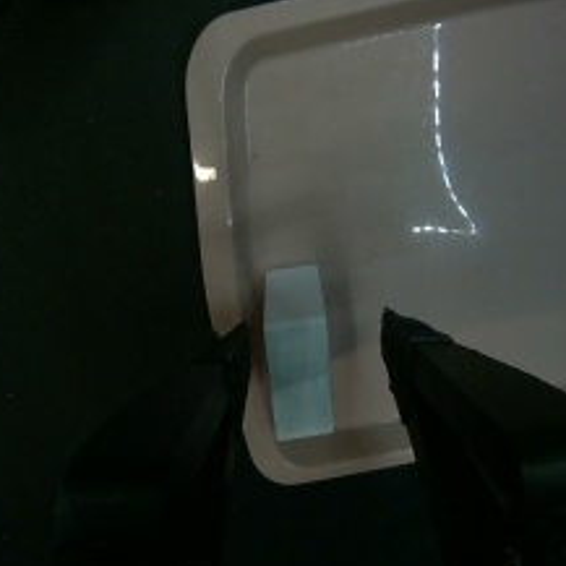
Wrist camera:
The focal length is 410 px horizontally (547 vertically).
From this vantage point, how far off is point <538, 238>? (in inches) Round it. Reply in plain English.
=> From the lens, point <538, 238> is about 6 in away.
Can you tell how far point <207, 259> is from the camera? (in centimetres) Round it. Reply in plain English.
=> Relative to the camera, point <207, 259> sits at a depth of 15 cm.
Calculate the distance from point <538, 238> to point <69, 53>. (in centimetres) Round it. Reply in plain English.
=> The Euclidean distance from point <538, 238> to point <69, 53> measures 18 cm.
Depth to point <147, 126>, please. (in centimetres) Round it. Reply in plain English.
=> The distance between the lens and point <147, 126> is 15 cm.
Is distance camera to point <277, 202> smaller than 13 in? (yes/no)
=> Yes
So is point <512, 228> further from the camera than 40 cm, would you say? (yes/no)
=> No
